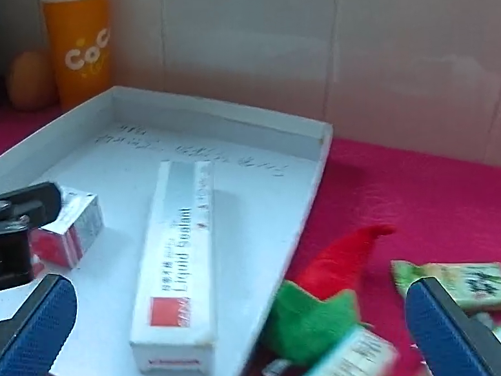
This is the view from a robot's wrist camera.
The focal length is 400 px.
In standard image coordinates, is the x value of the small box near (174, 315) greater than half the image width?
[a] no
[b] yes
[a] no
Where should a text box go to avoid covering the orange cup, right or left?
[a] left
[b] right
[b] right
